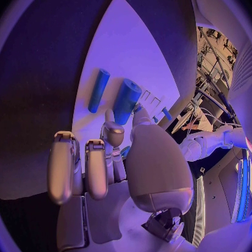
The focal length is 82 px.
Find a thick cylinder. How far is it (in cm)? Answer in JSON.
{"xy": [127, 101], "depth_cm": 12.1}
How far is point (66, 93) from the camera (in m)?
0.09
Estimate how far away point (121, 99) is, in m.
0.12
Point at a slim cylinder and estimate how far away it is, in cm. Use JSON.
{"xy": [98, 90], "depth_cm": 9.4}
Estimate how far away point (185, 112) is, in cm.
147.1
